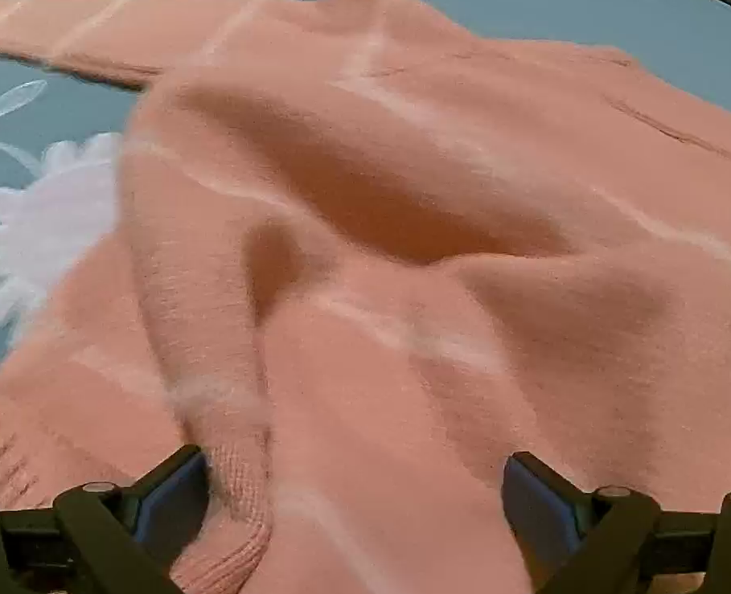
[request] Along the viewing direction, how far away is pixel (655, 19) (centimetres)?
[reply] 47.3 centimetres
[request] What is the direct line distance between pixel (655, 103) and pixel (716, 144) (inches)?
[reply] 1.9 inches
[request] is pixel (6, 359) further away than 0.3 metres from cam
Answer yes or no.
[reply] no
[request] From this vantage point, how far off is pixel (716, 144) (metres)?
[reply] 0.292 metres
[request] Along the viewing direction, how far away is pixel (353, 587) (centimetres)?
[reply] 13.6 centimetres
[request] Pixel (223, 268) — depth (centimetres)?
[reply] 18.1 centimetres
